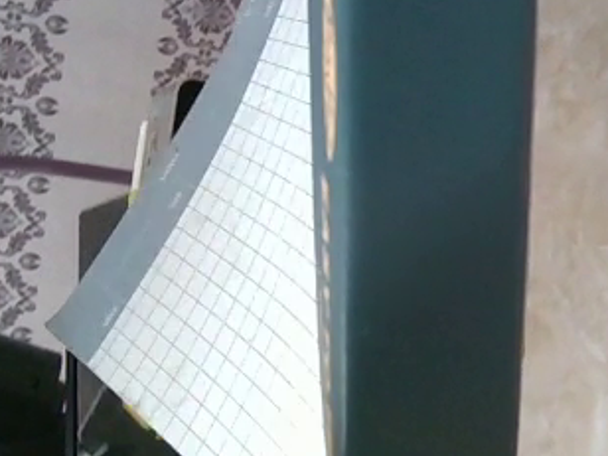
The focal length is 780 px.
Q: Could you estimate how far point (160, 30) is from the camera? No need to be exact.
A: Point (160, 30) sits 61 centimetres from the camera.
Q: Estimate the real-world distance between point (38, 281) and point (198, 6). No need to be exact.
A: Straight-line distance, point (38, 281) to point (198, 6): 25 centimetres.
Q: which is deeper point (336, 56) or point (565, 111)
A: Of point (336, 56) and point (565, 111), the one with the larger depth is point (565, 111).
Q: How far away from the viewer does point (591, 154) sit? No need to be exact.
A: Relative to the camera, point (591, 154) sits at a depth of 45 centimetres.
Q: closest to cam between point (113, 338) and point (38, 281)?
A: Of point (113, 338) and point (38, 281), the camera is closer to point (113, 338).
